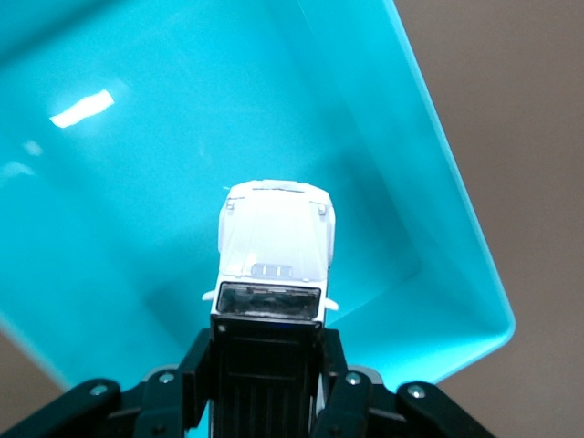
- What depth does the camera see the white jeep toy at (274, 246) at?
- 15.1 cm
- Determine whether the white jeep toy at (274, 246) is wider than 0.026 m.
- yes
